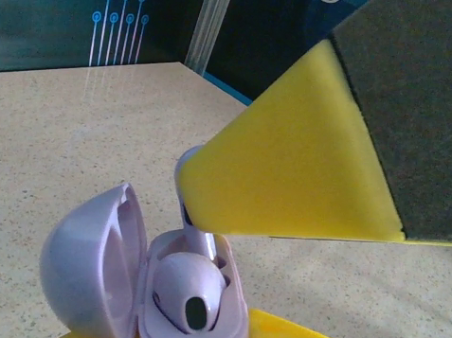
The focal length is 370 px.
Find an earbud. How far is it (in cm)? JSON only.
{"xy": [189, 284], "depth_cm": 6.3}
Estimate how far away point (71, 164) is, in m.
0.433
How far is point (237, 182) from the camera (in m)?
0.071
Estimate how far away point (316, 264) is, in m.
0.432
